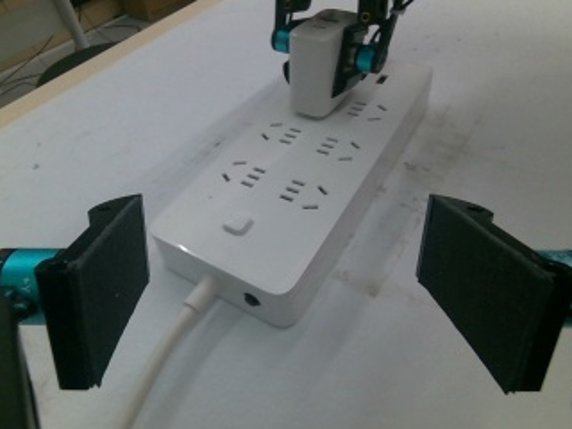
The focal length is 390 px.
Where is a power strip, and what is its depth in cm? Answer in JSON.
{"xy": [258, 227], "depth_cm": 19.3}
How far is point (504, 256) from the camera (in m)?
0.07
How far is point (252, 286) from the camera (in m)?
0.17
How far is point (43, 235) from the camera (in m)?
0.26
